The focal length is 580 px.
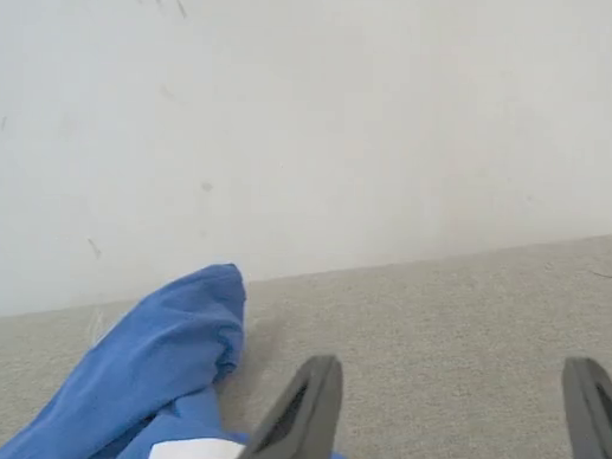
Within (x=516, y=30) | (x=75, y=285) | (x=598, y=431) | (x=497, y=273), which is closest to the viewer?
(x=598, y=431)

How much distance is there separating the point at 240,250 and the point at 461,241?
0.23m

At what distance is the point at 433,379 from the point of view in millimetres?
322

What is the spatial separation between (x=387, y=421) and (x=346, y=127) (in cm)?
33.1

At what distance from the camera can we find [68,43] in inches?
21.90

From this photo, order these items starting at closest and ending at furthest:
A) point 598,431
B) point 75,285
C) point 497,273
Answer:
point 598,431
point 497,273
point 75,285

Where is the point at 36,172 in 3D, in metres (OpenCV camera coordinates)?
(-0.239, -0.049, 0.611)

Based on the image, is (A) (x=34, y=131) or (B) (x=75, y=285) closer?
(A) (x=34, y=131)

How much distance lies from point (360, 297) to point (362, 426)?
14.4 centimetres

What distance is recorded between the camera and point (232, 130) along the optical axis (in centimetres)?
57.6

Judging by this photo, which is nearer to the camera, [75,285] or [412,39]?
[412,39]

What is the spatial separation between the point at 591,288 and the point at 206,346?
26.3 cm

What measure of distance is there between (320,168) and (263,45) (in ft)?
0.38

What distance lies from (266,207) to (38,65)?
0.22 metres

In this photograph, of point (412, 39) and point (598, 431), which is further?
point (412, 39)

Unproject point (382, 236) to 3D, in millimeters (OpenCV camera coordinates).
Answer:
(78, 6, 612)

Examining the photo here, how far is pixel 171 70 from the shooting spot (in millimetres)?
558

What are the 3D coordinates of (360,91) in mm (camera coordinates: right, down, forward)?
(50, -123, 548)

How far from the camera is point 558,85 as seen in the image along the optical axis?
0.53 meters

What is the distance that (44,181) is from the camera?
61.5 cm

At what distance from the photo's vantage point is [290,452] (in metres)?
0.09

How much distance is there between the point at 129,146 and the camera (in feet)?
1.94

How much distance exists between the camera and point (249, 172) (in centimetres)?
59.4
